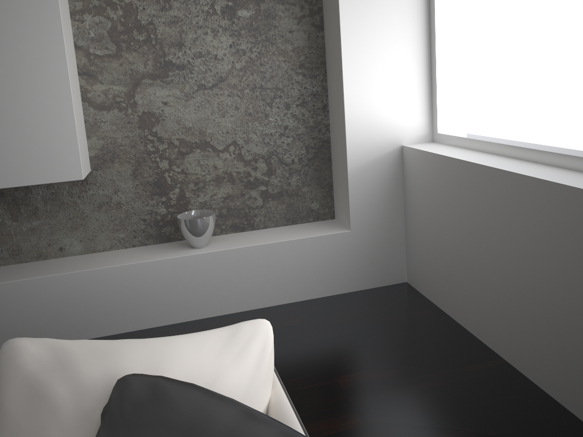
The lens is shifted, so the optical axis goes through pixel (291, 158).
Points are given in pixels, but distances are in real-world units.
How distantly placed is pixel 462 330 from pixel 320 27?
6.20 feet

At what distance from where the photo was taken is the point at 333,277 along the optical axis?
302 cm

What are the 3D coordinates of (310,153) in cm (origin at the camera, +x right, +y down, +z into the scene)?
(12, -3, 317)

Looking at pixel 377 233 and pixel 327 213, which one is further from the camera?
pixel 327 213

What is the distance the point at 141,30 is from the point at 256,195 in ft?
3.87

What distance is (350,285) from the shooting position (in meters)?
3.06

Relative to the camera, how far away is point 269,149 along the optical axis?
3.10m

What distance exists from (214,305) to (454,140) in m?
1.65

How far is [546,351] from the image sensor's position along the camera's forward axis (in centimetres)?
199

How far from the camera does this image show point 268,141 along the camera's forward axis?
10.2ft

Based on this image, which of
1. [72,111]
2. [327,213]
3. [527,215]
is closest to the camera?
[527,215]

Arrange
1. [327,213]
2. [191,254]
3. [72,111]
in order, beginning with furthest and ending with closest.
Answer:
[327,213] > [191,254] > [72,111]

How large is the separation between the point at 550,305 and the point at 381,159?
1.28 meters

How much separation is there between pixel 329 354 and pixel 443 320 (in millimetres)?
676

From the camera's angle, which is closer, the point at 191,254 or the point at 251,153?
the point at 191,254

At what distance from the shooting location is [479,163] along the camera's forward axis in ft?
7.52

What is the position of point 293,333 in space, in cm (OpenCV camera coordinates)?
(1, 92, 261)

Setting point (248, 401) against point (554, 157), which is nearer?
point (248, 401)

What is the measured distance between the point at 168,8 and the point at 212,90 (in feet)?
1.69

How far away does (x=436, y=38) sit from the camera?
9.56 feet

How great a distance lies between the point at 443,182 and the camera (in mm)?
2607

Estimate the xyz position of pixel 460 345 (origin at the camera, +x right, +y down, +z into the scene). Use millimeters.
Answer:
(806, 895, 2394)

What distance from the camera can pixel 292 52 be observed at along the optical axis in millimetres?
3057
